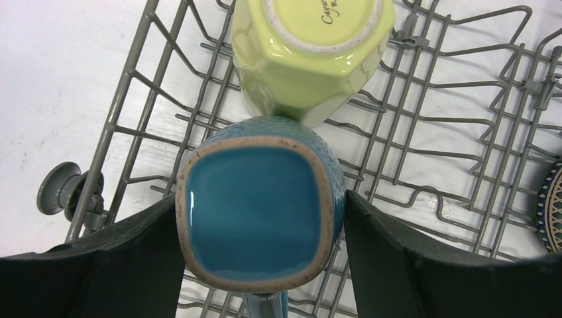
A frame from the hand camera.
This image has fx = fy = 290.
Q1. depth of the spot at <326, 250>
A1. Roughly 9.5 cm from the viewpoint.

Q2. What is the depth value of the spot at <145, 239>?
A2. Approximately 8.9 cm.

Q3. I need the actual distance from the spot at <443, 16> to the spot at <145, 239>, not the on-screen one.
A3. I'd say 28.0 cm.

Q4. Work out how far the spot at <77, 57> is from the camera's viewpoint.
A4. Estimated at 22.6 cm.

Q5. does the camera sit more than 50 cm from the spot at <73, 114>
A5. no

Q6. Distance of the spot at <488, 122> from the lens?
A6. It's roughly 24.4 cm from the lens.

